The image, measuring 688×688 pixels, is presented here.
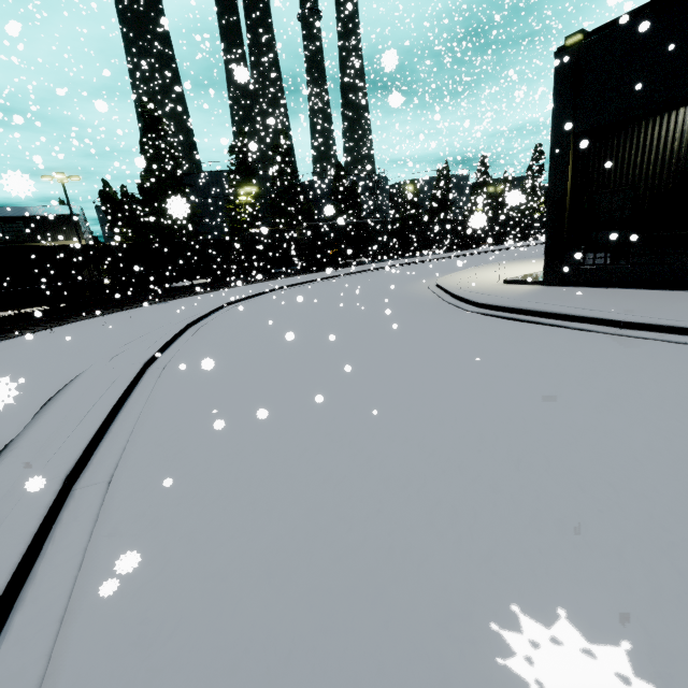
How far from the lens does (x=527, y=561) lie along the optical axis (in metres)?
2.74

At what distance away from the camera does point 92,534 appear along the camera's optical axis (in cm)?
350

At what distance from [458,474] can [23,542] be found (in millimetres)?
4246

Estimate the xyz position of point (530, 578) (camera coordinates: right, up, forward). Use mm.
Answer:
(1413, -1779, 2605)

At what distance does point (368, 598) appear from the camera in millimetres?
2594

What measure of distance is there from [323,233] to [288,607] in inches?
1452

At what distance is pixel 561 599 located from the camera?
96.3 inches

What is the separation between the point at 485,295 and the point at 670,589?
11544mm

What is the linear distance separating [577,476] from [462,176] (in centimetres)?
7738

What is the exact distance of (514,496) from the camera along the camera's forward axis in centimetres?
343

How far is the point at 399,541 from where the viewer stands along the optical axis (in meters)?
3.05

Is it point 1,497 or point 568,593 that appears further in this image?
point 1,497

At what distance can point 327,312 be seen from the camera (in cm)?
1440

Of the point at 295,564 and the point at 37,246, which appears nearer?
the point at 295,564

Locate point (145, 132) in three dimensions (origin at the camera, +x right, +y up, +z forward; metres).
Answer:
(-21.68, 23.08, 37.59)

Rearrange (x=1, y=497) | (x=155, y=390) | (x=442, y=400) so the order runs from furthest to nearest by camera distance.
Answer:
(x=155, y=390) > (x=442, y=400) > (x=1, y=497)

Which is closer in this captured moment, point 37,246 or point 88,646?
point 88,646

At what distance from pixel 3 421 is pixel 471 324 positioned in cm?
1061

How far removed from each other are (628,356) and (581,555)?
214 inches

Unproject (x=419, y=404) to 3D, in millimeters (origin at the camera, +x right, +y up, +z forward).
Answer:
(1214, -973, 5512)

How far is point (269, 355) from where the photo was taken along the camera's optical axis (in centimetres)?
909

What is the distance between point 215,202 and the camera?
4506cm

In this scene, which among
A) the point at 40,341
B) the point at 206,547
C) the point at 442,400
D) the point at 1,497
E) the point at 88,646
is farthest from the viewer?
the point at 40,341
